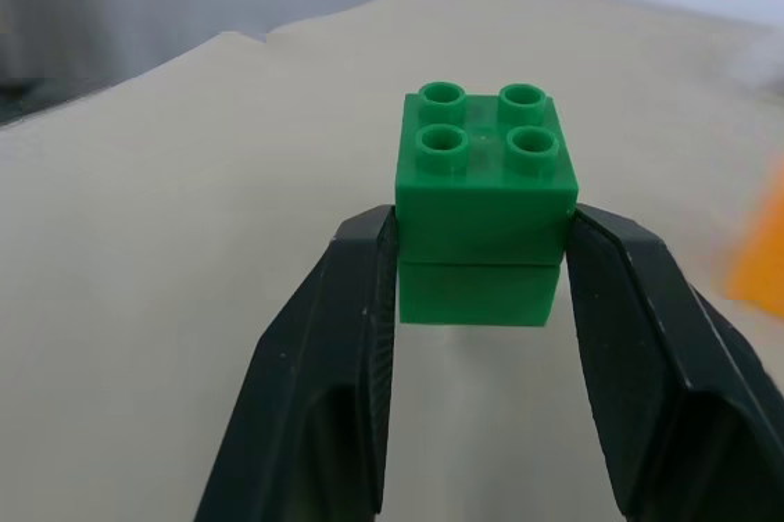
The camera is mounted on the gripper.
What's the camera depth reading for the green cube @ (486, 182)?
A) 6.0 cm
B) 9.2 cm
B
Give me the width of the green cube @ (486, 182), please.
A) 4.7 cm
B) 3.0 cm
B
